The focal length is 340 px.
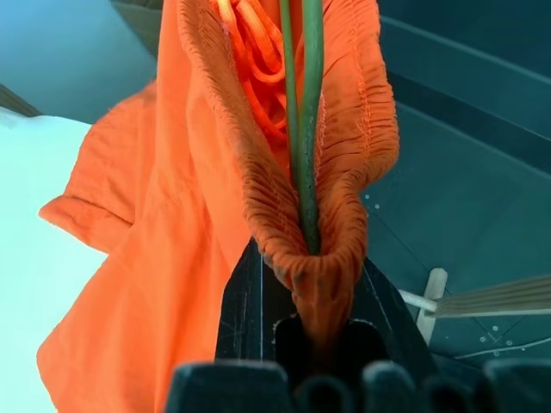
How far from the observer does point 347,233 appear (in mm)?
65

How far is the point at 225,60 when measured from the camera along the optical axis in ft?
0.37

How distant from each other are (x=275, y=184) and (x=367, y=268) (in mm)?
26

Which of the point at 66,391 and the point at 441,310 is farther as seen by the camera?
the point at 441,310

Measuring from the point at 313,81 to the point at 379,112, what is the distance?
0.78 inches

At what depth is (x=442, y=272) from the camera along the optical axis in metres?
0.88

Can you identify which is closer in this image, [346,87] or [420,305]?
[346,87]

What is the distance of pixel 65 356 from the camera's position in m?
0.21

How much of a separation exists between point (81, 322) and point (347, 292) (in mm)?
202

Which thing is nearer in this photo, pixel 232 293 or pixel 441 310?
pixel 232 293

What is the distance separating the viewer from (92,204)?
10.24 inches

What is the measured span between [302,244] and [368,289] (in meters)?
0.01

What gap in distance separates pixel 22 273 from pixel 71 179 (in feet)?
0.36

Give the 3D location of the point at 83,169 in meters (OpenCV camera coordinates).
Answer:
(-0.147, -0.027, 0.269)

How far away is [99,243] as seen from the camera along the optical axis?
25.1cm

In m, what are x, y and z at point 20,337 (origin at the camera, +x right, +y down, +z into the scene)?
(-0.208, 0.113, 0.282)

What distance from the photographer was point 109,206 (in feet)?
0.82

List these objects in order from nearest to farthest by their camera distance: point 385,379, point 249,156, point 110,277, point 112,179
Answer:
point 385,379, point 249,156, point 110,277, point 112,179

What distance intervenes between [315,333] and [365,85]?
6.9 centimetres

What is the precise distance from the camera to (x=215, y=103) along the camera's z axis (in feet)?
0.29

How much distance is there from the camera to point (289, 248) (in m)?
0.06

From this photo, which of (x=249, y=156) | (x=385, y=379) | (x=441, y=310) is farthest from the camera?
(x=441, y=310)

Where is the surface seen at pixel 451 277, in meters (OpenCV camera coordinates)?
(0.490, 0.200, 0.908)
